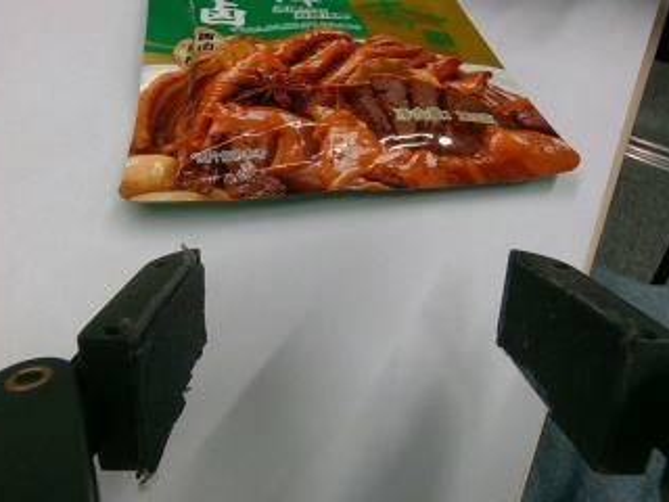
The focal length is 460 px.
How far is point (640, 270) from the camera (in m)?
0.82
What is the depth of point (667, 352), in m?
0.07
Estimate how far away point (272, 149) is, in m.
0.16
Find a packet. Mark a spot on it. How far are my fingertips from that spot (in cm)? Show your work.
Where the fingertips would meet: at (352, 281), depth ≈ 11.4 cm
Packet: at (312, 97), depth ≈ 17.8 cm
Forward = object depth - fingertip depth = 17.8 - 11.4 = 6.4 cm
Right of the fingertips ≈ -1.0 cm
Down from the fingertips ≈ -6.8 cm
Distance = √(forward² + right² + down²) = √(6.4² + (-1.0)² + (-6.8)²) = 9.4 cm
